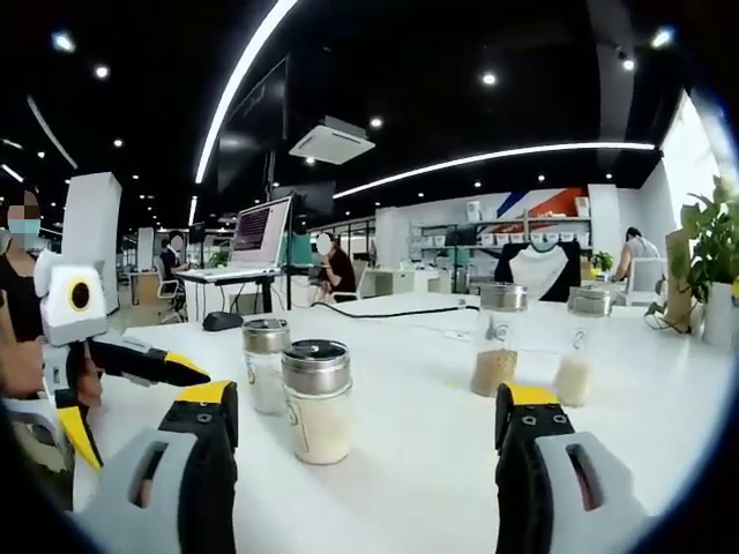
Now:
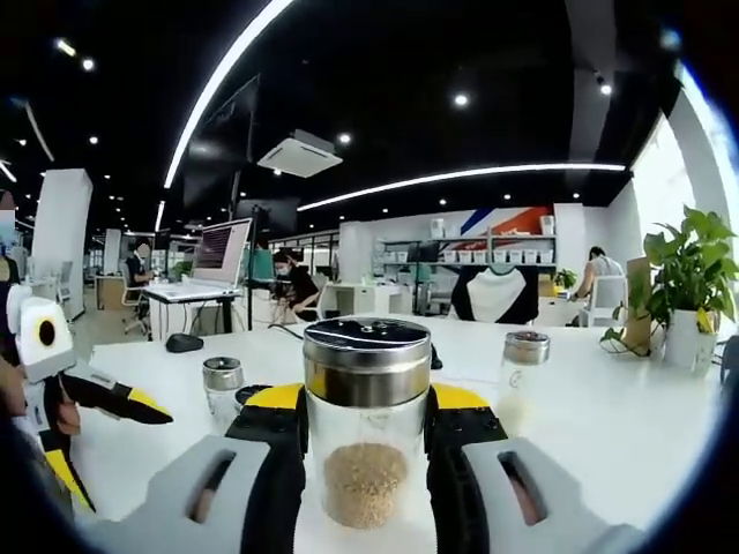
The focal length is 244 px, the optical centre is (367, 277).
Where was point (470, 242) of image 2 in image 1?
[507, 225]
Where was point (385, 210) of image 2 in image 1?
[420, 194]
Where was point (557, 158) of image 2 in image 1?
[588, 137]
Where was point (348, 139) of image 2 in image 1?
[379, 123]
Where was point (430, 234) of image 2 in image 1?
[466, 218]
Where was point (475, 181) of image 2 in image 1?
[508, 162]
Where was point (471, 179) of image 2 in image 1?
[505, 160]
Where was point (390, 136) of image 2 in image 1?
[421, 119]
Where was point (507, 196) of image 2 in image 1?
[541, 177]
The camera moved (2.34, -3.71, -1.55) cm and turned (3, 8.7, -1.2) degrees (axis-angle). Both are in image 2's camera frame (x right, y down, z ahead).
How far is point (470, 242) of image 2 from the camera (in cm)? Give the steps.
Same point in image 1: (507, 225)
Lens distortion: too large to triangulate
Depth ≈ 482.6 cm
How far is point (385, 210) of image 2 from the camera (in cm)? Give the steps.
Same point in image 1: (420, 194)
Lens distortion: small
Without the rotation = (420, 194) rotated by (-3, -8.7, 1.2) degrees = (383, 210)
Disparity in x = 383 - 385 = -2 px, too small to triangulate
Depth ≈ 584.1 cm
